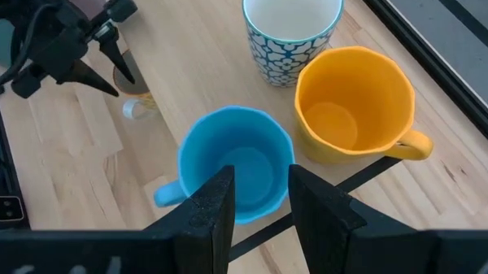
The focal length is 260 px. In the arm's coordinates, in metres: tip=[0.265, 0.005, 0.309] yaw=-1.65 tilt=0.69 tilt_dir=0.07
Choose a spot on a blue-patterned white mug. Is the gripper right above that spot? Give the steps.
Blue-patterned white mug: pixel (292, 30)
Where the gripper would land: (271, 207)
Error right in the image ≈ 0.025 m
Error up in the image ≈ 0.132 m
Image right, in the arm's axes = (cos(yaw), sin(yaw)) = (cos(-1.65), sin(-1.65)) = (-0.079, -0.997)
Image up, in the arm's axes = (-sin(yaw), cos(yaw)) = (0.997, -0.079)
Move = error right × image right + error up × image up = 0.025 × (-0.079, -0.997) + 0.132 × (0.997, -0.079) = (0.130, -0.035) m
New position = tip + move = (0.265, 0.005) + (0.130, -0.035) = (0.395, -0.030) m
Distance to move = √(0.130² + (-0.035)²) = 0.135 m
Lined up (within 0.02 m)? 0.135 ≥ 0.02, so no
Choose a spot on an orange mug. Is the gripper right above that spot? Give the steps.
Orange mug: pixel (355, 106)
Where the gripper would land: (271, 207)
Error right in the image ≈ 0.091 m
Error up in the image ≈ 0.091 m
Image right, in the arm's axes = (cos(yaw), sin(yaw)) = (cos(-1.65), sin(-1.65)) = (-0.079, -0.997)
Image up, in the arm's axes = (-sin(yaw), cos(yaw)) = (0.997, -0.079)
Move = error right × image right + error up × image up = 0.091 × (-0.079, -0.997) + 0.091 × (0.997, -0.079) = (0.084, -0.098) m
New position = tip + move = (0.265, 0.005) + (0.084, -0.098) = (0.349, -0.093) m
Distance to move = √(0.084² + (-0.098)²) = 0.129 m
Lined up (within 0.02 m)? 0.129 ≥ 0.02, so no
